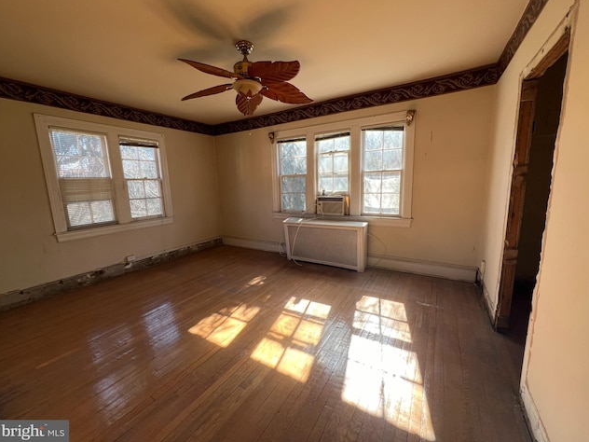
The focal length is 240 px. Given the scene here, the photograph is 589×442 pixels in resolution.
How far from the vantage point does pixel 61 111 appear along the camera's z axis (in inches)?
119

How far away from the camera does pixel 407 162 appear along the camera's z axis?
3.21 metres

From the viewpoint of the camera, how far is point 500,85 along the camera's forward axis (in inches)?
95.8

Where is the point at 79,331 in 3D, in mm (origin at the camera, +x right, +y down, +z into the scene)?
(-2060, 1060, 2274)

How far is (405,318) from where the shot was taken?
2325 mm

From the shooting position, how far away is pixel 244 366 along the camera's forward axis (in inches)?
70.5

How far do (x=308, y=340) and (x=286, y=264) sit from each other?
194 cm

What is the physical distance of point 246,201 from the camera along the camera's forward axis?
486 centimetres

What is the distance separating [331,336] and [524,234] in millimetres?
2647

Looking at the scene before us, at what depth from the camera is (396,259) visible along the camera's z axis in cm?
349

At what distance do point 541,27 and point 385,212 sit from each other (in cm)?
233

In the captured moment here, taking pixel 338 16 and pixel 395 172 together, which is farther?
pixel 395 172

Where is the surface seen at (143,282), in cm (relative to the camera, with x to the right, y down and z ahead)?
(-217, 88, 339)

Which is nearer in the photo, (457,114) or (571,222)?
(571,222)

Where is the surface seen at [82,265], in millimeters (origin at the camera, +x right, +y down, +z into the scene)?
(-2974, 621, 3322)

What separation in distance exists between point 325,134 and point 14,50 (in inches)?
135

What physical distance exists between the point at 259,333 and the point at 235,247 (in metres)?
3.12

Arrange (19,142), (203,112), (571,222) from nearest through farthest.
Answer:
(571,222)
(19,142)
(203,112)

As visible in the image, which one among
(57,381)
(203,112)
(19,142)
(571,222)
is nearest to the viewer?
(571,222)

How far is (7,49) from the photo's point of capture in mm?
2039

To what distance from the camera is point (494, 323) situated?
2117 mm

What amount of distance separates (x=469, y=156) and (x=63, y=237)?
207 inches
